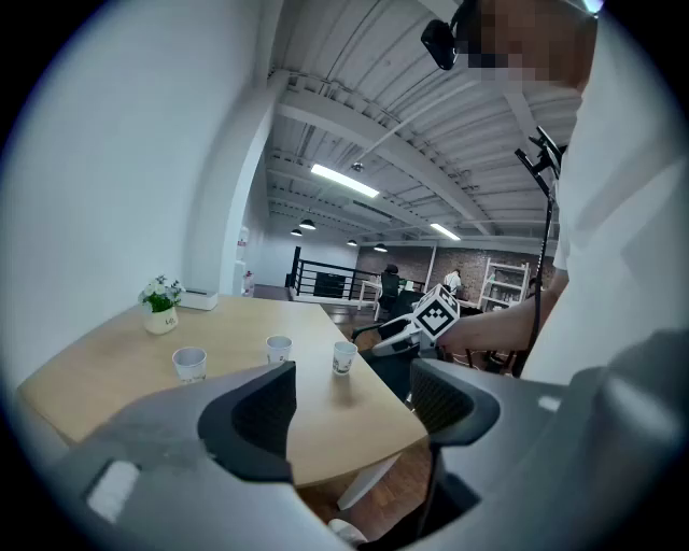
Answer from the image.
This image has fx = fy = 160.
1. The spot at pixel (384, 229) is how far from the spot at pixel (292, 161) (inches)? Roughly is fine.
About 121 inches, straight-line.
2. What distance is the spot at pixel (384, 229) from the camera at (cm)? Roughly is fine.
The spot at pixel (384, 229) sits about 467 centimeters away.
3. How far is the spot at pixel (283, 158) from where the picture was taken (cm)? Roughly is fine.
Looks like 268 centimeters.
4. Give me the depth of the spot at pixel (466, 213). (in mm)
Around 2514 millimeters.
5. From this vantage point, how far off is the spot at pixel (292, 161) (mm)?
2757 millimeters.
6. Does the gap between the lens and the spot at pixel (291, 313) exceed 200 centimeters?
No.
